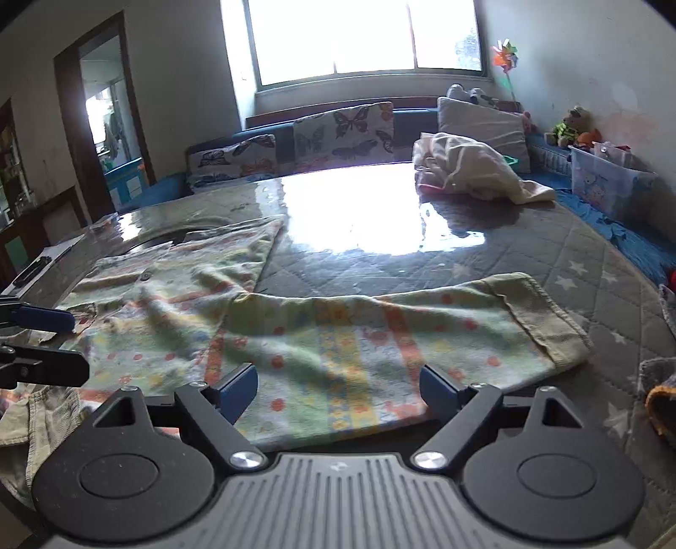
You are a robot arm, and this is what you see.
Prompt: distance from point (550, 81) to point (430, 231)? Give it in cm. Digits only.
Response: 209.9

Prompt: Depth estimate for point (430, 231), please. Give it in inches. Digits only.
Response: 12.9

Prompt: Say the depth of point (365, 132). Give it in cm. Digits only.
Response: 165.3

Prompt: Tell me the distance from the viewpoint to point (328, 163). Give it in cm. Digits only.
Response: 172.0

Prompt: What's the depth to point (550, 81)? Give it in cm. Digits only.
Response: 133.9

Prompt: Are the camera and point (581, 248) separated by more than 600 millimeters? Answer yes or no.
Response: No.

